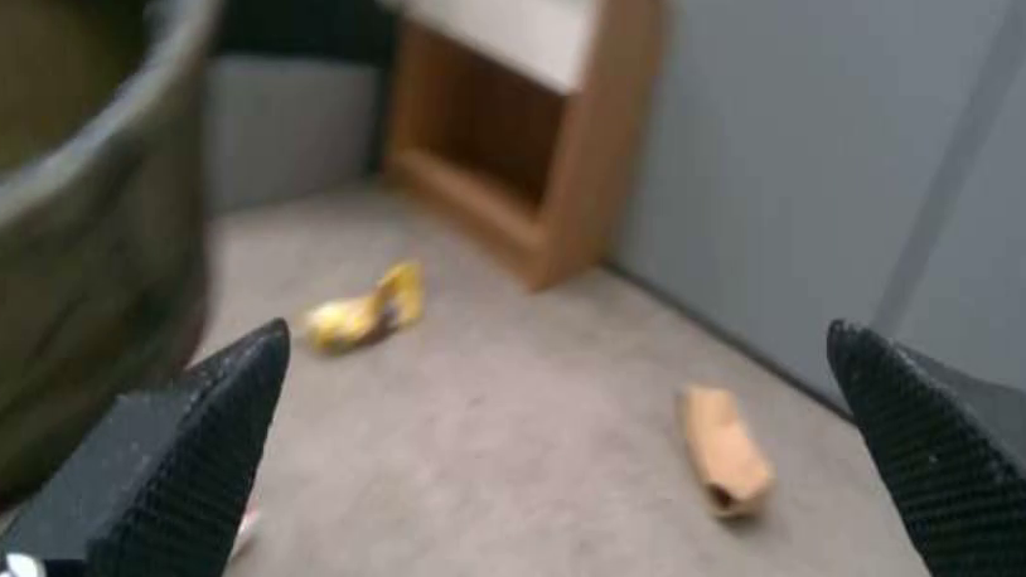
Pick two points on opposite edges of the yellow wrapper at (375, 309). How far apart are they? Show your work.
Actual size ≈ 18.1 cm
Opposite edges: (311, 345), (422, 283)
Apparent size = sqrt((422 - 311)^2 + (345 - 283)^2) = 127 px
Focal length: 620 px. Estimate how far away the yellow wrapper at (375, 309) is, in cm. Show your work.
Depth = focal length * actual size / apparent size = 620 * 18.1 / 127 = 88.4 cm
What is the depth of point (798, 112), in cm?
110.2
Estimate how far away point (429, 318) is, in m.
0.910
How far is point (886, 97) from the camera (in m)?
1.028
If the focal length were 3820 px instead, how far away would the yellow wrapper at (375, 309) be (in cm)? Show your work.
Depth = focal length * actual size / apparent size = 3820 * 18.1 / 127 = 544.4 cm
